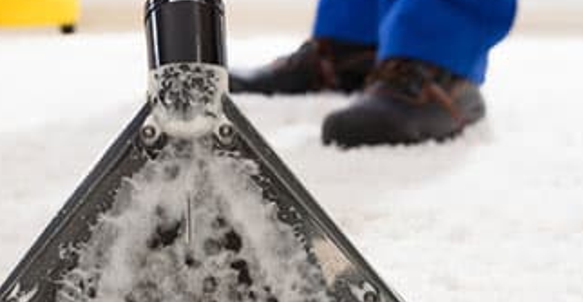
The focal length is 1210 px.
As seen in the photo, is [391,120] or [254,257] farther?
[391,120]

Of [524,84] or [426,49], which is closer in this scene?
[426,49]

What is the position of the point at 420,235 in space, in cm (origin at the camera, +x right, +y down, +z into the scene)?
(8, 5, 77)

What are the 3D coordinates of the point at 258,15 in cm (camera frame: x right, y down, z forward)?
(-7, -29, 263)

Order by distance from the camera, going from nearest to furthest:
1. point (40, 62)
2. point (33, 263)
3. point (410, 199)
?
point (33, 263) < point (410, 199) < point (40, 62)

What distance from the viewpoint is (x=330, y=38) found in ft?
4.70

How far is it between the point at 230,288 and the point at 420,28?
66cm

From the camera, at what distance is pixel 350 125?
1071 mm

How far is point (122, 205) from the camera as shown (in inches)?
19.9

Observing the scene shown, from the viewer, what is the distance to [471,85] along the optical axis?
1173 millimetres

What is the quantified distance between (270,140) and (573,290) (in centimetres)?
49

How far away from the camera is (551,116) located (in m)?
1.28

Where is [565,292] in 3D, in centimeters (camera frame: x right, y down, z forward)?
(14, 7, 66)

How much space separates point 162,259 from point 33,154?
57 centimetres

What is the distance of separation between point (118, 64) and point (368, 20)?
0.51 m

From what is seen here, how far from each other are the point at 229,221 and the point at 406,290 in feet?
0.56

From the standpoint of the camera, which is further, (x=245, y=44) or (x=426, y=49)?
(x=245, y=44)

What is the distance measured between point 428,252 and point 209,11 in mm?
274

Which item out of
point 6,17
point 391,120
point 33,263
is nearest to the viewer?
point 33,263

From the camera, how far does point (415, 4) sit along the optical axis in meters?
1.13

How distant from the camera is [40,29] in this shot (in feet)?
7.89

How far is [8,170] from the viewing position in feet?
3.21

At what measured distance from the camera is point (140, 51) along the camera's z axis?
1.96 m
